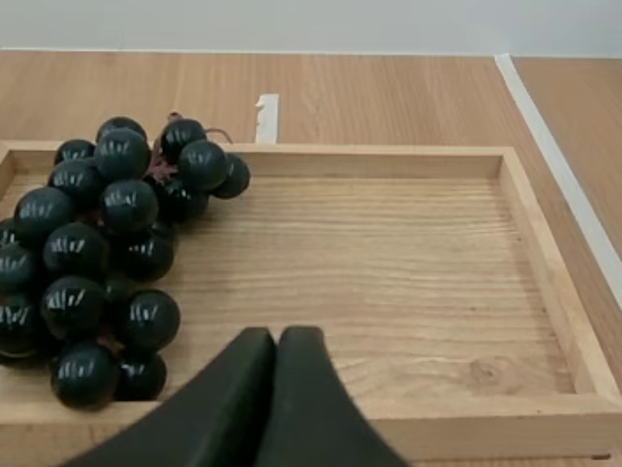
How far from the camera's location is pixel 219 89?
1.426 ft

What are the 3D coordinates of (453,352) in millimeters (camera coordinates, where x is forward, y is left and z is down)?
(267, -55, 46)

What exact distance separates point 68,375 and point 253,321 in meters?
0.077

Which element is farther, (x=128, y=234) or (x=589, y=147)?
(x=589, y=147)

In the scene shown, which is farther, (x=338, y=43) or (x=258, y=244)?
(x=338, y=43)

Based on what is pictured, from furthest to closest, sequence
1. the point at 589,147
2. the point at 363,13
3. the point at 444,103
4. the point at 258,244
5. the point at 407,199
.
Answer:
the point at 363,13
the point at 444,103
the point at 589,147
the point at 407,199
the point at 258,244

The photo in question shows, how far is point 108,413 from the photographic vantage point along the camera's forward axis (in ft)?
0.758

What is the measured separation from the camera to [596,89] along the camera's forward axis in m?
0.444

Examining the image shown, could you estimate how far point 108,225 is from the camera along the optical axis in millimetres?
255

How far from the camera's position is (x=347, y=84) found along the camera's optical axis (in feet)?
1.454

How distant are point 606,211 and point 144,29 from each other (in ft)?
1.048

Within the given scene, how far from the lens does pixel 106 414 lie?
230mm

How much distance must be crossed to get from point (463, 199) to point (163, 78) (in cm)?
22.0

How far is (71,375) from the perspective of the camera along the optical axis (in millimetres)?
224

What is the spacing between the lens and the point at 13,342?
0.232 m

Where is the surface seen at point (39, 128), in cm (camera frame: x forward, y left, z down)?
(39.9, 15.5, -6.1)

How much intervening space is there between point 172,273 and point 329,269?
0.067 meters

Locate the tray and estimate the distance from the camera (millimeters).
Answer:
[389, 269], 301 millimeters
